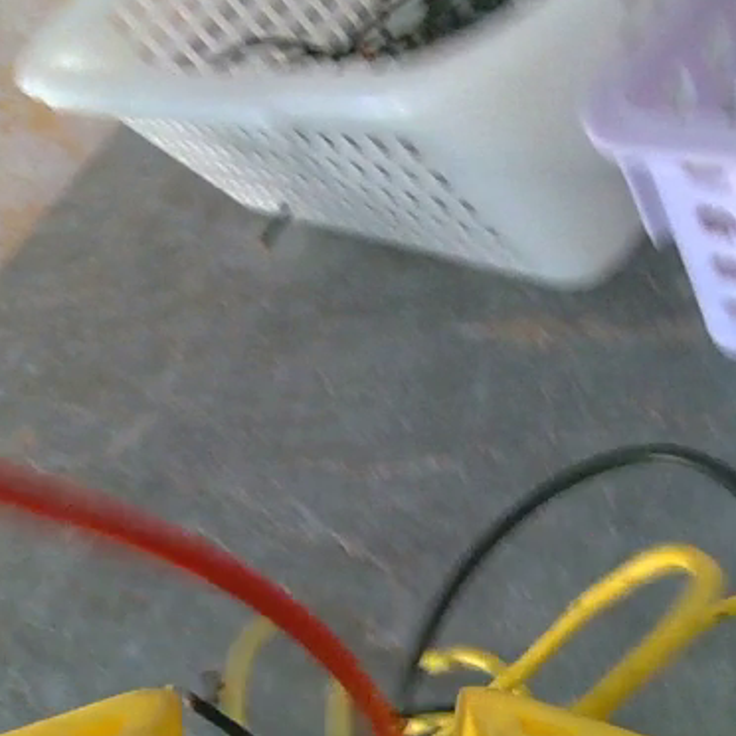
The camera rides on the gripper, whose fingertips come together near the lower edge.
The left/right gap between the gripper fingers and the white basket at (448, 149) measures 1.1 in to the right.
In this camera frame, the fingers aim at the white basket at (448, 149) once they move up.
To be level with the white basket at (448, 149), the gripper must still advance 4.4 in.
